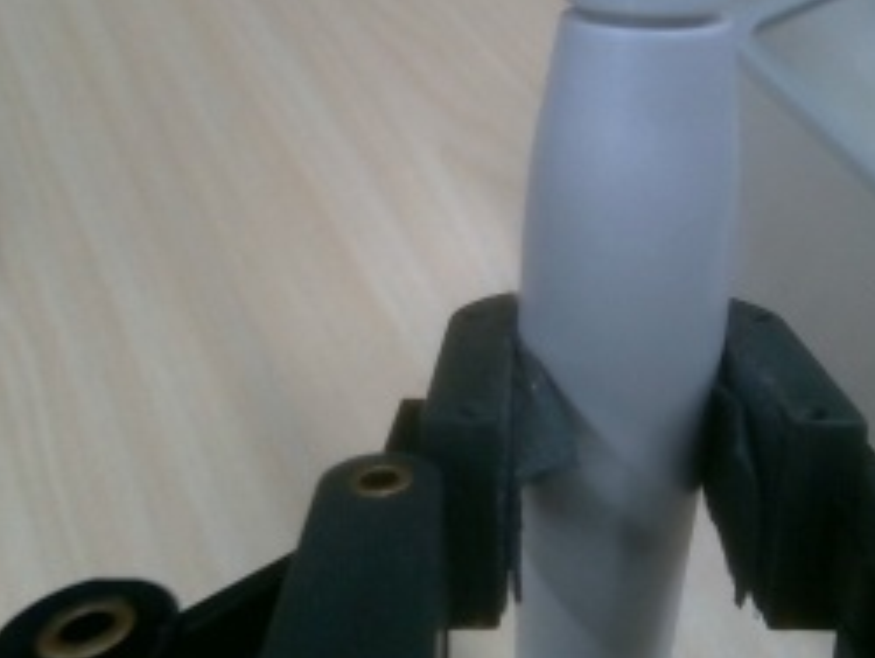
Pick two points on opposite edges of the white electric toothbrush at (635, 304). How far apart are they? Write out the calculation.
Physical span: about 2.3 cm
Endpoints: (524, 297), (726, 311)
Apparent span = sqrt((726 - 524)^2 + (311 - 297)^2) = 202 px
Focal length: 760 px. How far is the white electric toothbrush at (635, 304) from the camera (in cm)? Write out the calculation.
Depth = focal length * physical span / apparent span = 760 * 2.3 / 202 = 8.7 cm
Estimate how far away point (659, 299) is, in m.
0.082
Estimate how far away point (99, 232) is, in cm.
28.1
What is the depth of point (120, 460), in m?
0.238
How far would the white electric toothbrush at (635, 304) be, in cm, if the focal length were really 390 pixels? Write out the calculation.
Depth = focal length * physical span / apparent span = 390 * 2.3 / 202 = 4.4 cm
